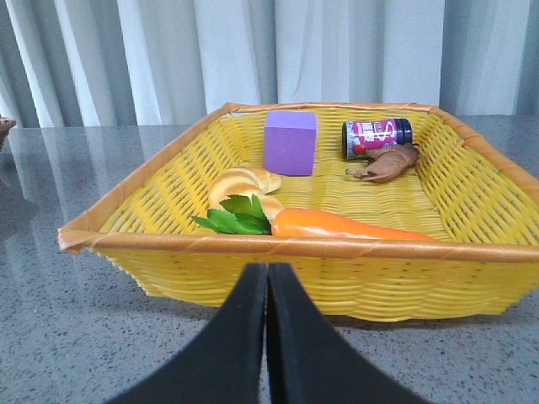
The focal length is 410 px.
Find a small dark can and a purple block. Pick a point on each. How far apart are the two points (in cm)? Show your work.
Small dark can: at (362, 135), depth ~ 49.7 cm
Purple block: at (289, 130), depth ~ 45.8 cm
Difference in the image plane ~ 9.0 cm
Depth difference = 49.7 - 45.8 = 3.9 cm
Straight-line distance = sqrt(difference in the image plane**2 + depth difference**2) = sqrt(9.0**2 + 3.9**2) = 9.8 cm
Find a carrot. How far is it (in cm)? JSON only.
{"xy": [292, 220], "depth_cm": 29.9}
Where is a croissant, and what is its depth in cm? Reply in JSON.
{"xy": [246, 181], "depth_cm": 37.4}
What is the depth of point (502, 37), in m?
0.66
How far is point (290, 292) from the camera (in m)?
0.09
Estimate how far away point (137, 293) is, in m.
0.31
